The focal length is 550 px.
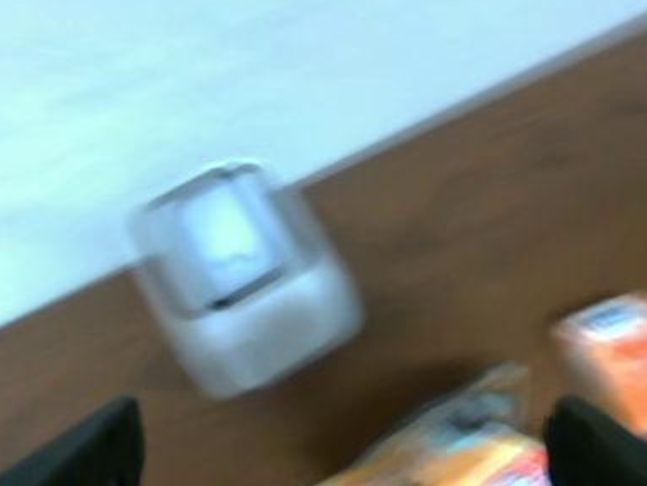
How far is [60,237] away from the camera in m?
0.398

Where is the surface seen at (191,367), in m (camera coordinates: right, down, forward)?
(-0.089, 0.084, 0.377)

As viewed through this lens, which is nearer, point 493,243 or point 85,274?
point 493,243

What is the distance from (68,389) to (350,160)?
0.906ft

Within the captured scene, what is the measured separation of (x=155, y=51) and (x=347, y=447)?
0.872 feet

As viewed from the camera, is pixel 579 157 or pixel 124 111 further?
pixel 579 157

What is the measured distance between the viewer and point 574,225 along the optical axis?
0.397m

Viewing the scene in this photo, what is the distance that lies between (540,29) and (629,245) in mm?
212

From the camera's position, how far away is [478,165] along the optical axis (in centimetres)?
44.7

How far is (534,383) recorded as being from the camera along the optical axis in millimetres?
334

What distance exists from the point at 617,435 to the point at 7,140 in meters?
0.358

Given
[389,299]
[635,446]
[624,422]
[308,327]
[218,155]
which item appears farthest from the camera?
[218,155]

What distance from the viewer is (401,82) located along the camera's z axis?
442 millimetres

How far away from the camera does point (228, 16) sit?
343mm

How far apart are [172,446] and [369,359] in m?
0.134

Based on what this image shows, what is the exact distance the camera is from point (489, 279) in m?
0.382

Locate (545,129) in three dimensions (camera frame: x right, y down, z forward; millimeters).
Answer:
(189, -96, 461)

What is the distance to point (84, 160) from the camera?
36.6 centimetres

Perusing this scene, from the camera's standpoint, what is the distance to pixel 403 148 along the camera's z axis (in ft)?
1.549

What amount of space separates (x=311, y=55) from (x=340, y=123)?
69 mm

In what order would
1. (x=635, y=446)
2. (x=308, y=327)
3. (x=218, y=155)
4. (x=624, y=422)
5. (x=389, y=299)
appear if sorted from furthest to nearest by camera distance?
1. (x=218, y=155)
2. (x=389, y=299)
3. (x=308, y=327)
4. (x=624, y=422)
5. (x=635, y=446)

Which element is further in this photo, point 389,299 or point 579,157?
point 579,157

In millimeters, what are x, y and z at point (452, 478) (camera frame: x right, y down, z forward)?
(58, 106, 247)
